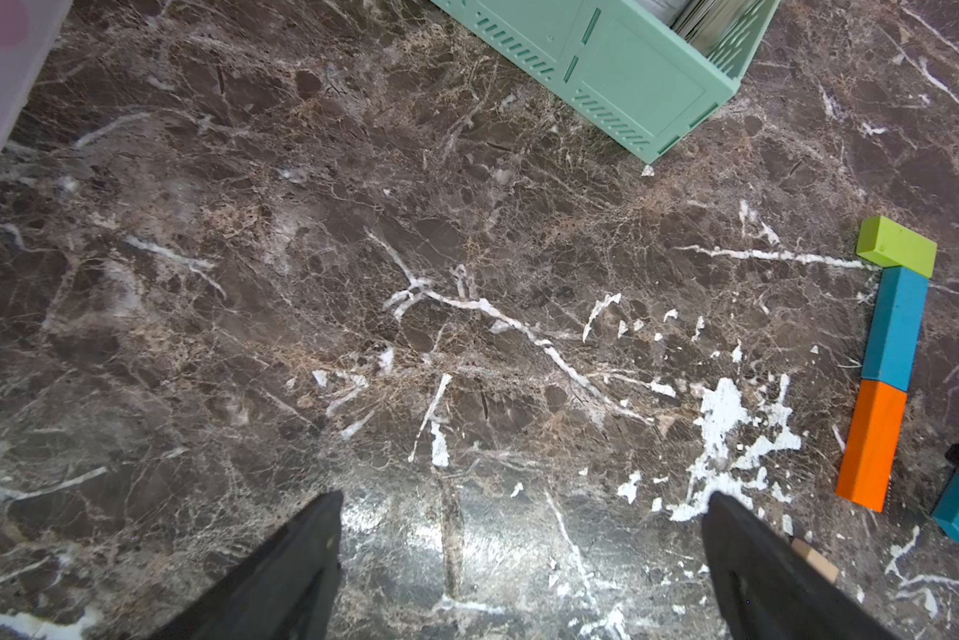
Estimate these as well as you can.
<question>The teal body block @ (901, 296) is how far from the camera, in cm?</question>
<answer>about 30.2 centimeters</answer>
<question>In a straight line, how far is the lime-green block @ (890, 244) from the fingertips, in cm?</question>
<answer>about 37.3 centimeters</answer>
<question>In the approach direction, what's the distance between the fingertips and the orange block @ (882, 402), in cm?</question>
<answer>about 16.5 centimeters</answer>
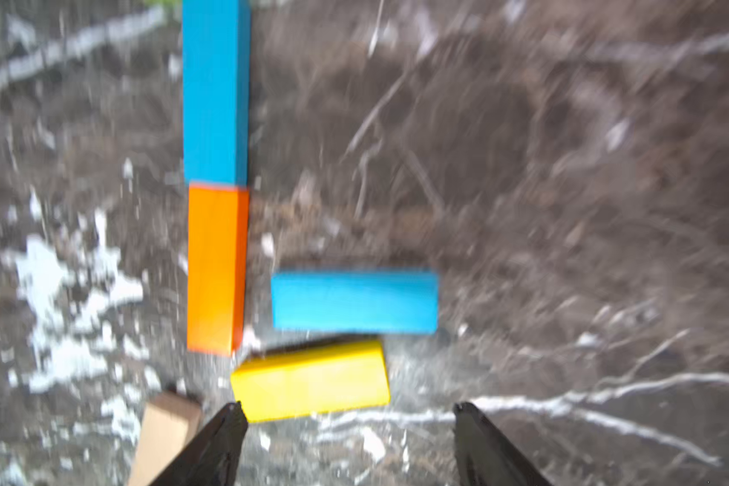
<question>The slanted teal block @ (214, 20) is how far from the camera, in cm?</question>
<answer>about 14.1 centimeters</answer>
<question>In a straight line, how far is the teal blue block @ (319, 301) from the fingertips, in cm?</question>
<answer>about 6.8 centimeters</answer>
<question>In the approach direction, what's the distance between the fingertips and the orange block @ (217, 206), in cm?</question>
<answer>about 8.7 centimeters</answer>
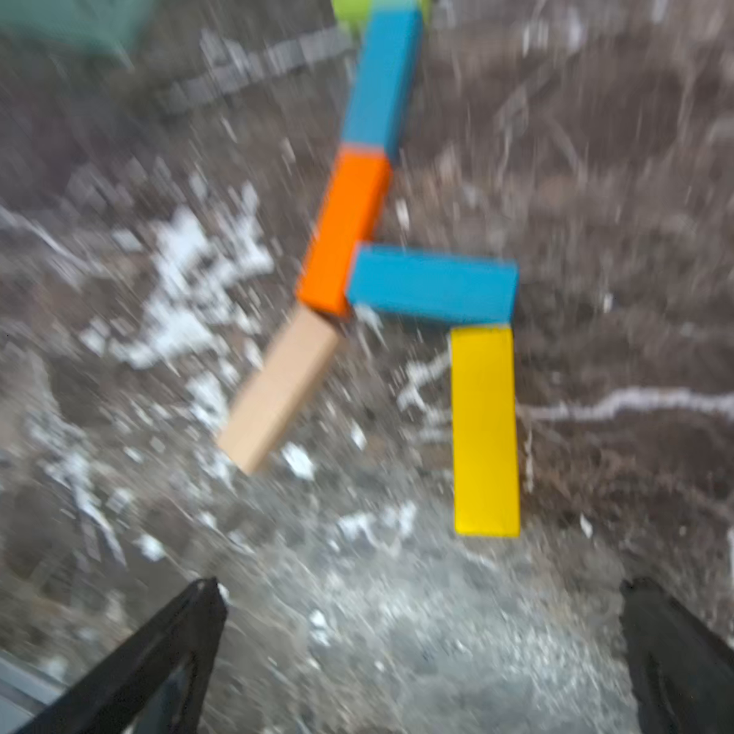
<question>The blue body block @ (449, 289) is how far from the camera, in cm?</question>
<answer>about 20.9 centimeters</answer>
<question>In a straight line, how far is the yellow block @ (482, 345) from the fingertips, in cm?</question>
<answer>about 12.5 centimeters</answer>
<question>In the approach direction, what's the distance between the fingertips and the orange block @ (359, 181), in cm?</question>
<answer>about 18.9 centimeters</answer>
